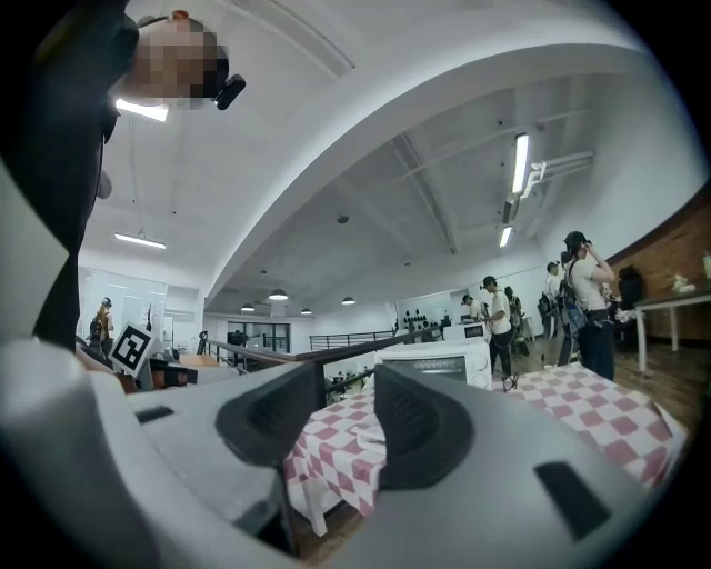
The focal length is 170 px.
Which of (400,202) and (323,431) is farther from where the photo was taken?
(400,202)

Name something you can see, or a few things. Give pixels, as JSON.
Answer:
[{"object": "oven", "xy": [439, 361]}]

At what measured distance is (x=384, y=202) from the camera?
3.19m

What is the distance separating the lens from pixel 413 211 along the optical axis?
3.46m

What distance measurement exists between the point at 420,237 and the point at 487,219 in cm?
194.2

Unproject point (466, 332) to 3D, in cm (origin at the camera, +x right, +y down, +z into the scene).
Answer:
(176.2, 72.0, 214.4)

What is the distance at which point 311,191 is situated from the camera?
3.926 ft

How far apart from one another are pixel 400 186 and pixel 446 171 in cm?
86.0

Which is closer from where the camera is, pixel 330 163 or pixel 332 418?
pixel 332 418

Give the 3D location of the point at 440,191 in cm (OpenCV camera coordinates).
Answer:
(183.8, -183.7, 282.5)

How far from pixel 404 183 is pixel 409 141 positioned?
3.007ft

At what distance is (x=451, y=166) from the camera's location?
223.5 cm

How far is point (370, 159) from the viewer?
7.391ft

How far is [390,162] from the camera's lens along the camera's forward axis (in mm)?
2306

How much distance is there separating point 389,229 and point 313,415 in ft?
13.73

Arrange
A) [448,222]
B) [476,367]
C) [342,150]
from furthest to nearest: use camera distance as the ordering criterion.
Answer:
[448,222], [342,150], [476,367]

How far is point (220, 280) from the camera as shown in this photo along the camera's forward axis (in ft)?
9.27

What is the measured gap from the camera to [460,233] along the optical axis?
4332mm
